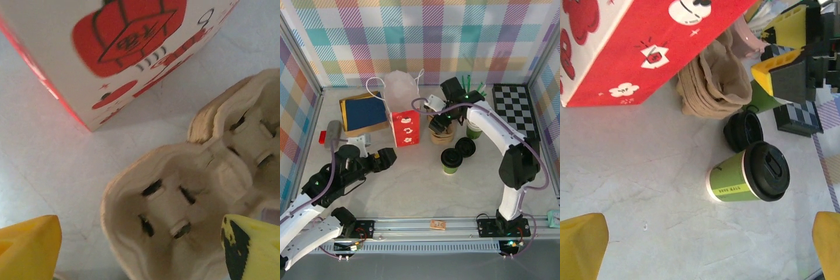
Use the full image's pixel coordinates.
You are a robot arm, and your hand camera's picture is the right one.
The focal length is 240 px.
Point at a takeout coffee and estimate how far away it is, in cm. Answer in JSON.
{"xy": [750, 176], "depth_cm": 32.2}
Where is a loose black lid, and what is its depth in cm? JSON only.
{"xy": [743, 131], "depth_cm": 43.9}
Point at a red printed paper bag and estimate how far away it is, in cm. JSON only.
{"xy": [632, 37], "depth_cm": 21.0}
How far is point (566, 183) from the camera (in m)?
0.273
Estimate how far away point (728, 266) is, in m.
0.381
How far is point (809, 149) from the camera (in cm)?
70.7
